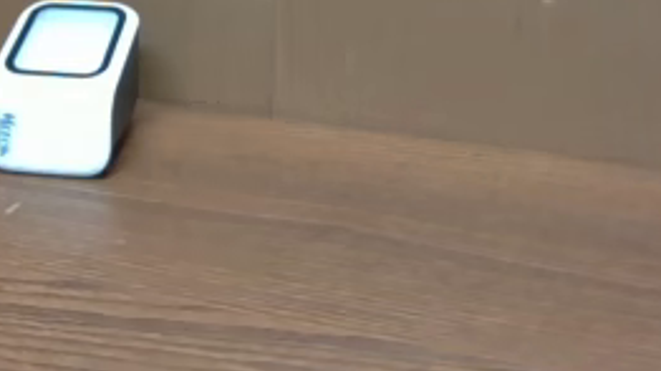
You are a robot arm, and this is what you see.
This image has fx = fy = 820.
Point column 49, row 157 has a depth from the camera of 52.8 centimeters.
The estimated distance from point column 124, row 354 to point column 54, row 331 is 4.1 centimeters.
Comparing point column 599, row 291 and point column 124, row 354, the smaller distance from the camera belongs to point column 124, row 354.
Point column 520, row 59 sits 59.6 centimeters from the camera.
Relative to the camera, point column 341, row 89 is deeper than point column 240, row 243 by 15.3 centimeters.
